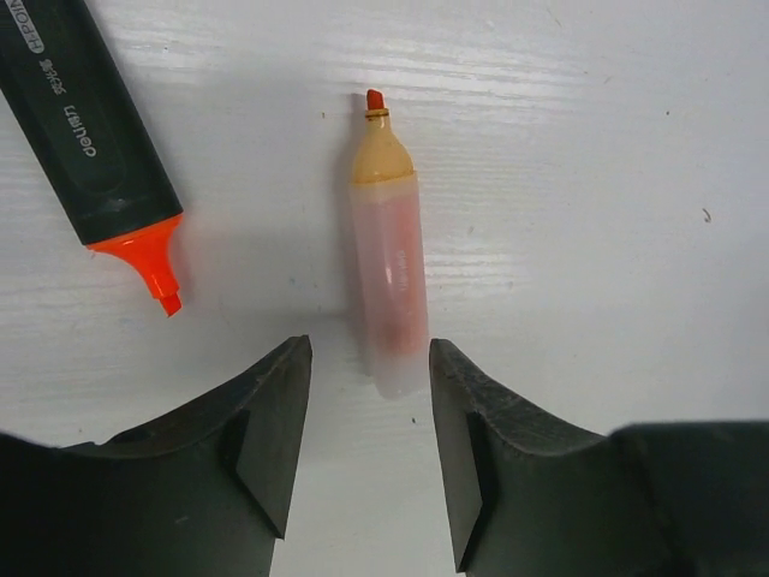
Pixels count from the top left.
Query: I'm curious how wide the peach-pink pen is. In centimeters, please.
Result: 2.1
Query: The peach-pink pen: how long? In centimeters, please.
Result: 10.6
